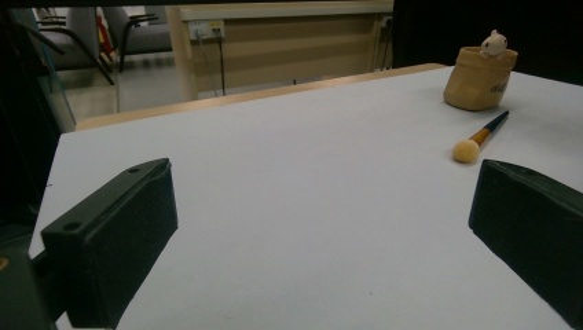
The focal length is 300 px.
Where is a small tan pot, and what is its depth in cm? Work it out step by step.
Position in the image: (475, 91)
Endpoints: (454, 67), (504, 86)
Span in the image = √((504 − 454)² + (86 − 67)²) = 53 px
Actual span ≈ 7.1 cm
Distance = focal length × actual span ÷ span in the image = 300 × 7.1 ÷ 53 = 40.2 cm
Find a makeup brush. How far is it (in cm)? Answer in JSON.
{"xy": [466, 147], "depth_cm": 30.6}
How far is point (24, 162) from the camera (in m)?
1.180
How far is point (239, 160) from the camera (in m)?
0.313
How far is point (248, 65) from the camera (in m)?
1.666
